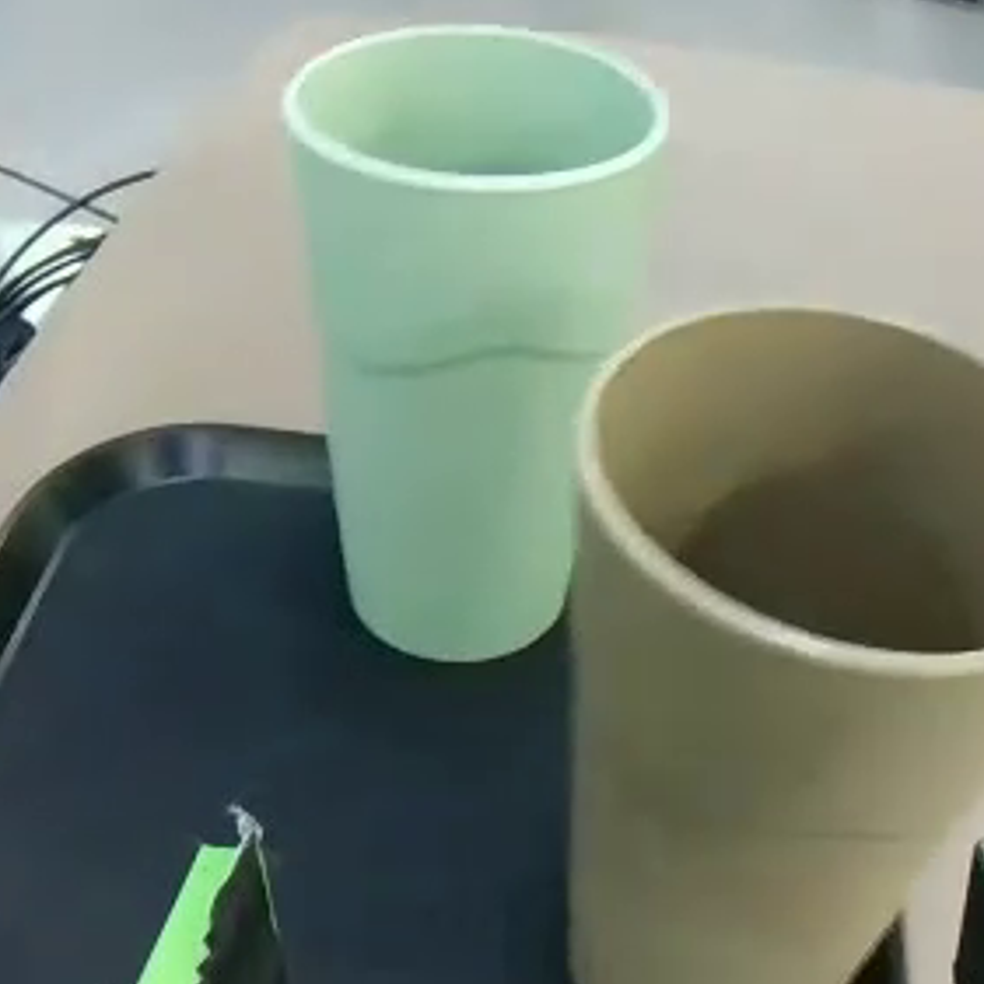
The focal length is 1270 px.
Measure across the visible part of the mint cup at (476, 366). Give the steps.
Real size ≈ 17.1 cm
Edges: (476, 26), (476, 660)
Size in the image = 660 - 26 = 634 px
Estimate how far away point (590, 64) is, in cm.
29.5
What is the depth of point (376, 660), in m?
0.354
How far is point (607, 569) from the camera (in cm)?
17.8
